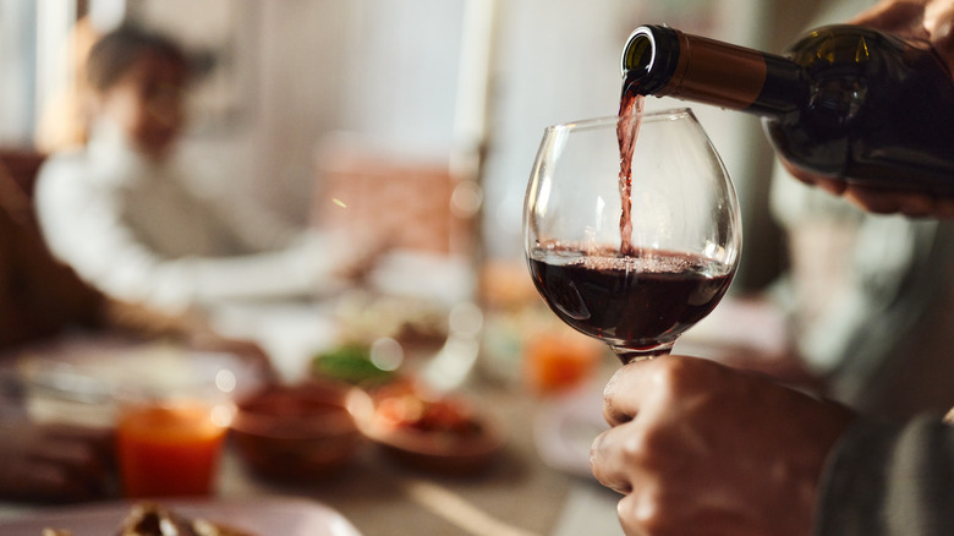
Estimate how far the bowl at [428, 430] lies from the wine glass at [636, 244] in the physical scene.
=> They're about 36.1 cm apart.
Could you tell me the width of the orange drink in glass at [170, 448]?
=> Around 8.0 cm, I'd say.
Give an estimate of the overall length of the red wine in glass at [630, 294].
=> 9.3 cm or so.
How wide is the wine glass at [636, 244] where the fingers would close on it?
=> My estimate is 10.7 cm.
What does the bowl at [428, 430] measure lengthwise?
=> Approximately 12.1 cm.
Which is farther away in this picture, the orange drink in glass at [170, 448] or the bowl at [428, 430]?
=> The bowl is farther.
Estimate how far from the lens the red wine in glass at [630, 294] is.
=> 54.0 cm or so.
